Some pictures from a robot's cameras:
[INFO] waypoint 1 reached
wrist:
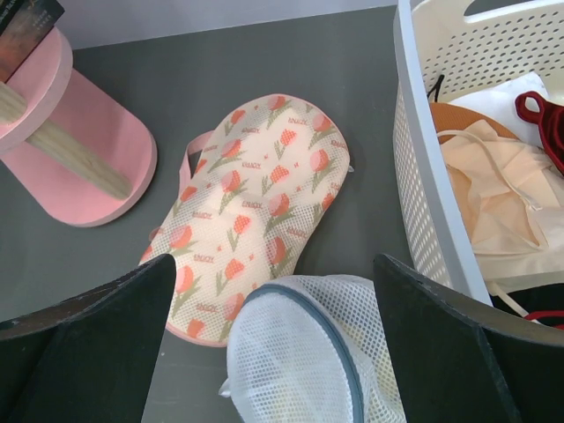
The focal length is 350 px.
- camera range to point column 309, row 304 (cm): 29
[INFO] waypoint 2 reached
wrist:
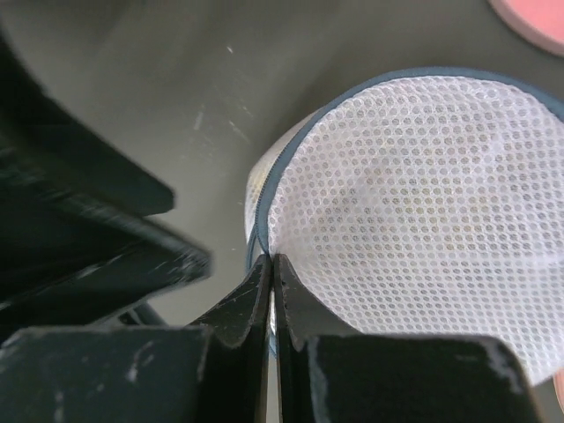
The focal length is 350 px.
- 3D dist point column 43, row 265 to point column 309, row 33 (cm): 22
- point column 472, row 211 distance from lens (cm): 16
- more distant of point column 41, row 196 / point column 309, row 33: point column 309, row 33
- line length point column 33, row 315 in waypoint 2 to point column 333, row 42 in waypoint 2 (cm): 23
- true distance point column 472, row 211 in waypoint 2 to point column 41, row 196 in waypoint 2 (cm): 17
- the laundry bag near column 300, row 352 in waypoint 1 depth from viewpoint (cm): 30
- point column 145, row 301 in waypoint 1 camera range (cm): 11
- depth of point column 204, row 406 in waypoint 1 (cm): 37
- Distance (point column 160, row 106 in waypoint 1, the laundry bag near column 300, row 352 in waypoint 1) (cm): 43
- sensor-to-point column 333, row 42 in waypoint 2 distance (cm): 24
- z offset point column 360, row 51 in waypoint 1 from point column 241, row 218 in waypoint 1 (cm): 12
